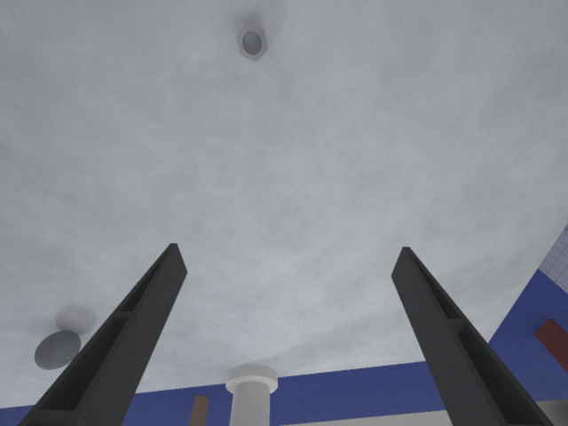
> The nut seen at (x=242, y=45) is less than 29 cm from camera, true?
Yes
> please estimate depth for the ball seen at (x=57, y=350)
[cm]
29.0 cm
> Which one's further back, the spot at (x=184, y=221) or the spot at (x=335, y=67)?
The spot at (x=184, y=221)
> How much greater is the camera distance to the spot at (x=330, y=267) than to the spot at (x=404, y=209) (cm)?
4.4 cm
